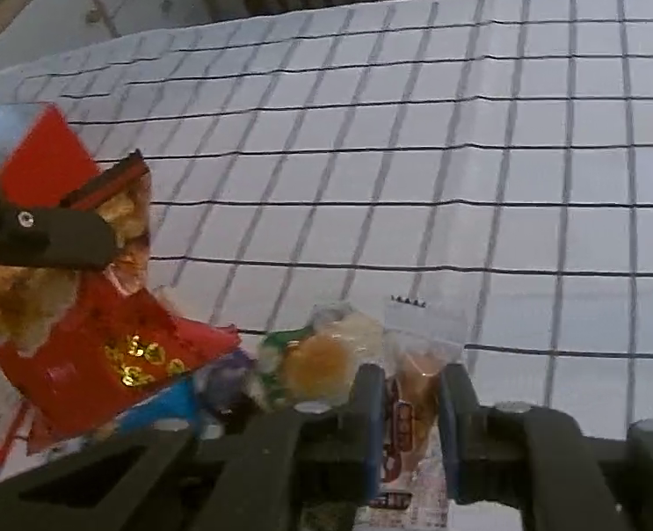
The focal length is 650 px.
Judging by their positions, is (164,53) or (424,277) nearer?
(424,277)

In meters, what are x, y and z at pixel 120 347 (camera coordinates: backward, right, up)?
(-0.234, -0.077, -0.031)

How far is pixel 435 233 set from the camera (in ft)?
1.18

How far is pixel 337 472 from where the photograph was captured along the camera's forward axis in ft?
0.30

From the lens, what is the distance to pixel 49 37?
88.8 centimetres

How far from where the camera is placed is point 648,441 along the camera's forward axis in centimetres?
7.9

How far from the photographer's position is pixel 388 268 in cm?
35.5

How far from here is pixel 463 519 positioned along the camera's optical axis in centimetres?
25.8

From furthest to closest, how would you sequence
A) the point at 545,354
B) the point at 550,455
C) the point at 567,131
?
the point at 567,131 → the point at 545,354 → the point at 550,455

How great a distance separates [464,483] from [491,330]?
22.9cm

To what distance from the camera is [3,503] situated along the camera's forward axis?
2.66 inches

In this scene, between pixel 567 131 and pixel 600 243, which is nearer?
pixel 600 243

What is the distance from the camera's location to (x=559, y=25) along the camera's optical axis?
0.44 meters

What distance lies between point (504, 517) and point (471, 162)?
214 millimetres

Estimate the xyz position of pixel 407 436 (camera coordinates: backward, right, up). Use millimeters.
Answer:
(-129, 16, -35)

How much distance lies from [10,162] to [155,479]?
33.5 centimetres

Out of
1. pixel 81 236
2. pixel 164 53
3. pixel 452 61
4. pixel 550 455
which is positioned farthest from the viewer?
pixel 164 53

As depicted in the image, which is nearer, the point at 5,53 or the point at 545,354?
the point at 545,354

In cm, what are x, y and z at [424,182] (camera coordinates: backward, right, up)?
(-38.7, 5.8, 5.0)

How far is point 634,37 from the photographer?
41.1 centimetres

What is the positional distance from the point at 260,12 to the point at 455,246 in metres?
1.05

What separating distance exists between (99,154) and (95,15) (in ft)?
1.91

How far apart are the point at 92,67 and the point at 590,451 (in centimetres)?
65.7
